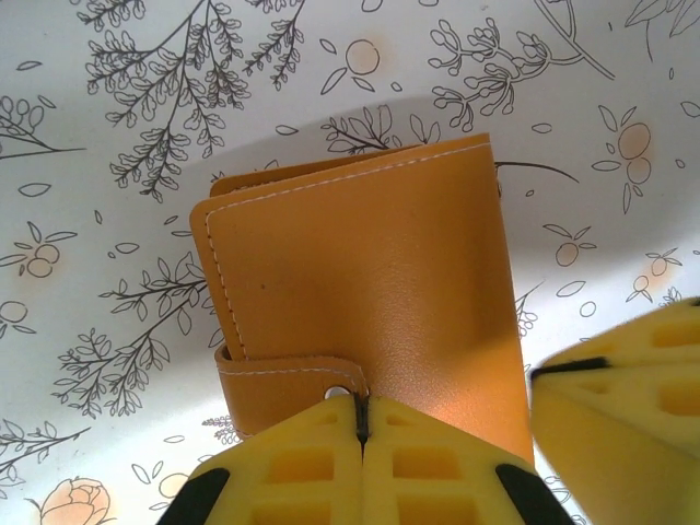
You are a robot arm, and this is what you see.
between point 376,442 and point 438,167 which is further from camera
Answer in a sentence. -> Point 438,167 lies farther out.
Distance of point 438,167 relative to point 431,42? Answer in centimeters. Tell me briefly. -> roughly 4.1 cm
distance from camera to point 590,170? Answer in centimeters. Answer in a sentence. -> I'd estimate 13.6 cm.
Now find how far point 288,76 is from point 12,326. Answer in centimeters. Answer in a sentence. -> It's about 9.3 cm.
